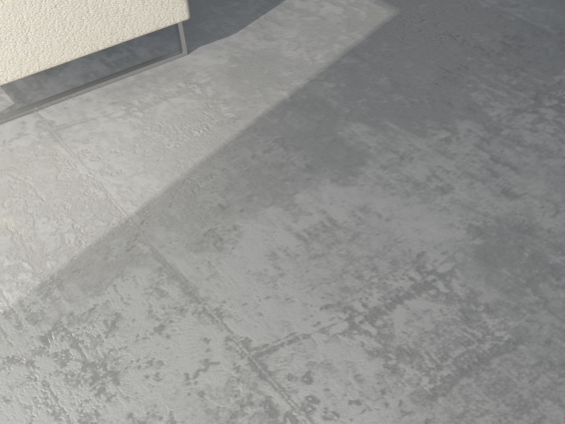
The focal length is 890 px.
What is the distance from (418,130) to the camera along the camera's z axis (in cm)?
260

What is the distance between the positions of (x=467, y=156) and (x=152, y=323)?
998mm

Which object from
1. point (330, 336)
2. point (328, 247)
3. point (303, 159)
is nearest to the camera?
point (330, 336)

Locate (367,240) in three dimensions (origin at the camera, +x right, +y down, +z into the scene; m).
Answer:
(0.21, 0.07, 2.24)

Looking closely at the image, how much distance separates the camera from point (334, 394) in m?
1.87

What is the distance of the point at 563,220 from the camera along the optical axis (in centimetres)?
222

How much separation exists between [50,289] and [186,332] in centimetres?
40

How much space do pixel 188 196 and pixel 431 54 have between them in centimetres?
103

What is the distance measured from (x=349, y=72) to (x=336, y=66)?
0.21 ft

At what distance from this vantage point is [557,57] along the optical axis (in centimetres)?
286

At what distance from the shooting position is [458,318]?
78.7 inches

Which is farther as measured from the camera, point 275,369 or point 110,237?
point 110,237

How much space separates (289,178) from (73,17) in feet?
2.89

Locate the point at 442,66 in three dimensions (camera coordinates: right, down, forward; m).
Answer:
(0.53, -0.48, 2.88)

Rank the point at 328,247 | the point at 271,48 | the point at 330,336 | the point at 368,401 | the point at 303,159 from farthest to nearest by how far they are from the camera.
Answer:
the point at 271,48 > the point at 303,159 > the point at 328,247 > the point at 330,336 > the point at 368,401

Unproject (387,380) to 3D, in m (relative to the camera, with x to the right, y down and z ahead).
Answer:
(0.22, 0.36, 1.88)

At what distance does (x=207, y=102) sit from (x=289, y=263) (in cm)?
84

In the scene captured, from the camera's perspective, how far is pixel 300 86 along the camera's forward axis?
2.87m

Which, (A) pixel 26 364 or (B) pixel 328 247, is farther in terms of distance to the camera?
(B) pixel 328 247

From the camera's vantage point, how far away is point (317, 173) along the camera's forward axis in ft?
8.15

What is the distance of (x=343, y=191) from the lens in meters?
2.41

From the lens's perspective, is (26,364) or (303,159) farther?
(303,159)

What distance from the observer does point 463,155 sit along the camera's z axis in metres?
2.48
